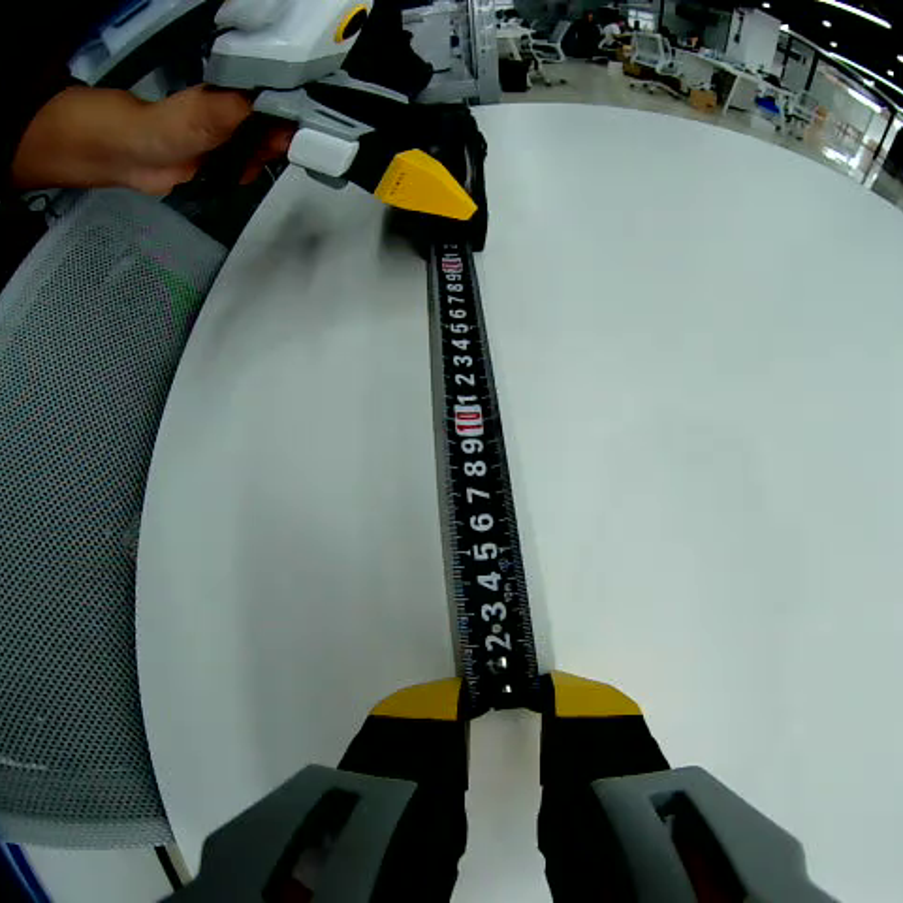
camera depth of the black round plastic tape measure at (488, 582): 11.6 centimetres
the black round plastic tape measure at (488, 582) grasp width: 2.1 centimetres
